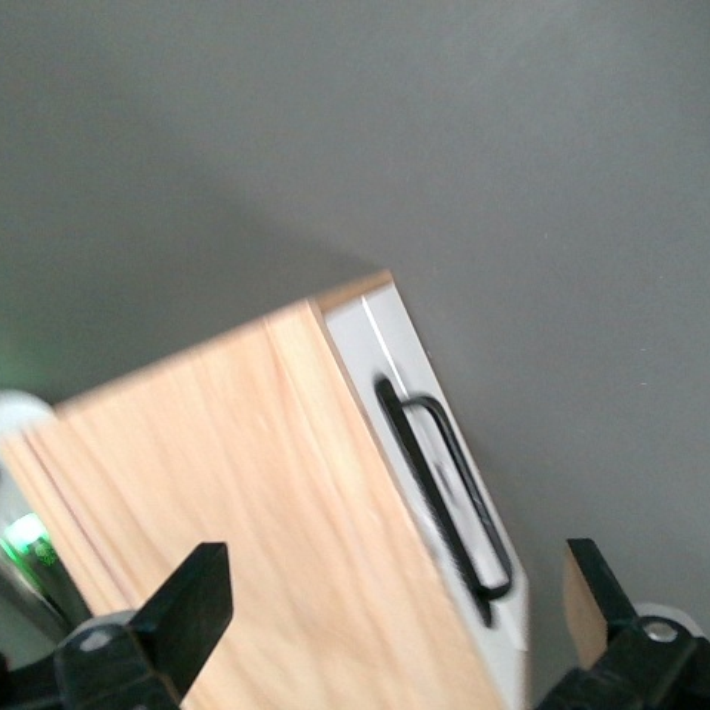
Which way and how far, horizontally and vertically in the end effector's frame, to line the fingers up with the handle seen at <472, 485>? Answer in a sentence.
The in-plane displacement from the gripper axis to the handle seen at <472, 485> amounts to 1.4 inches to the right and 1.7 inches down.
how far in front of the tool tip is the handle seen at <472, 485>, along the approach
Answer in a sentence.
Along where the gripper points, the separation between its tips and the handle seen at <472, 485> is 9.1 inches.
